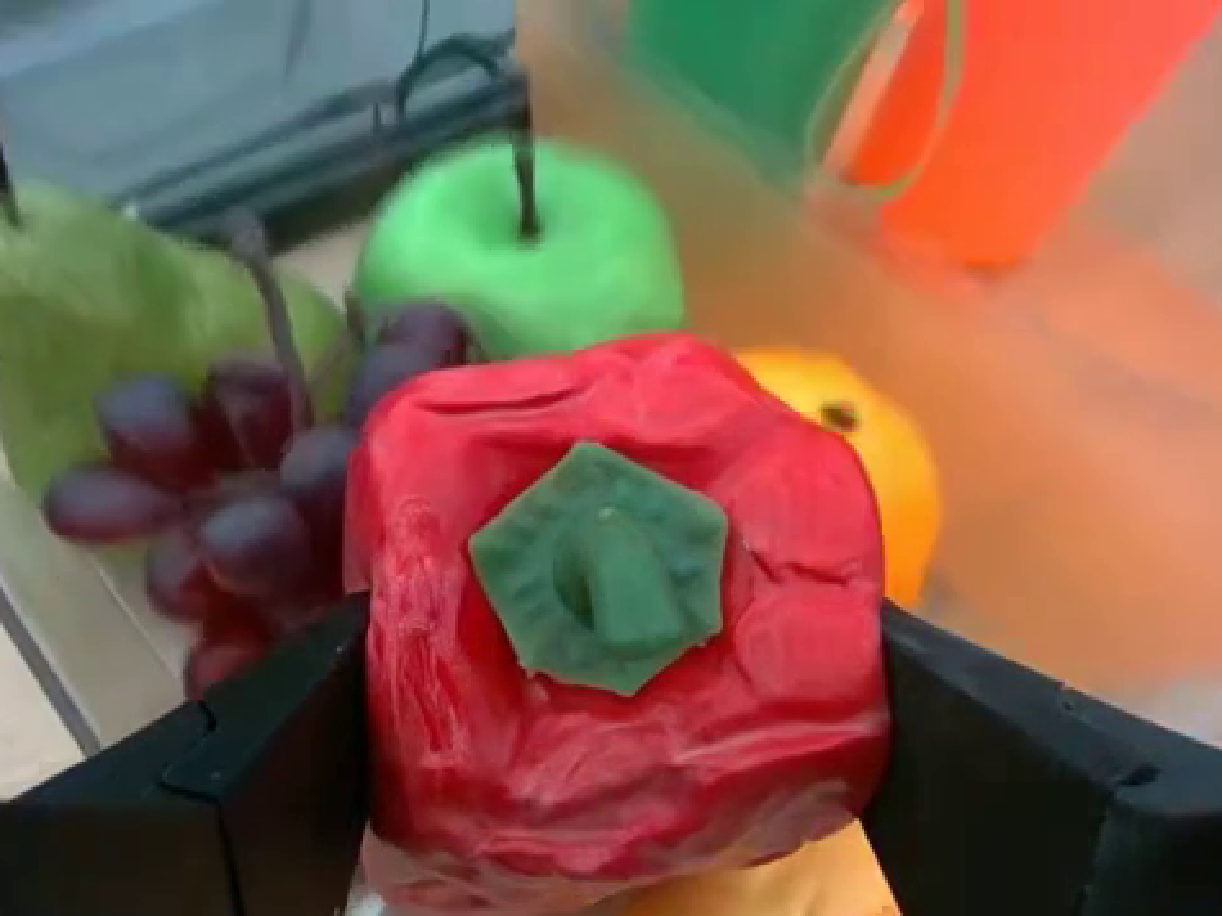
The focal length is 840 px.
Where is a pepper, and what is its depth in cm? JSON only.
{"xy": [618, 549], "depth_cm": 8.0}
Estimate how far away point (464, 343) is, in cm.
15.0
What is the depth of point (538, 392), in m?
0.093
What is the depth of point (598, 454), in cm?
8.5
